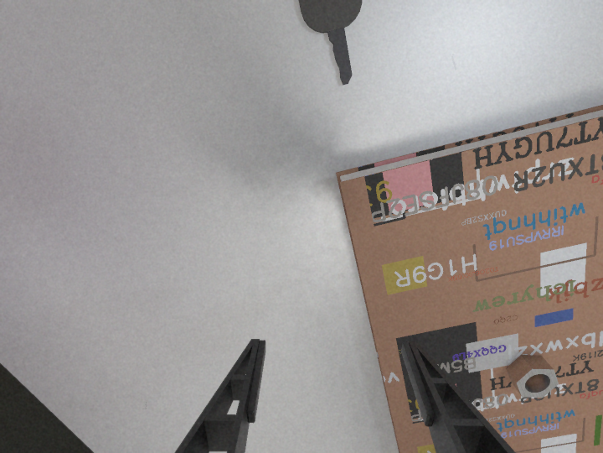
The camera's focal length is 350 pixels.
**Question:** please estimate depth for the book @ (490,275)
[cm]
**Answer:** 16.7

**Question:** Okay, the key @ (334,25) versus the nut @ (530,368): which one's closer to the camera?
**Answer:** key

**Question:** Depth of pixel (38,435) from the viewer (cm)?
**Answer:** 42.1

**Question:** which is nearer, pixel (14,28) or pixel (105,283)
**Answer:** pixel (14,28)

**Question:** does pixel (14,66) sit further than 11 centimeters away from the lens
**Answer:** yep

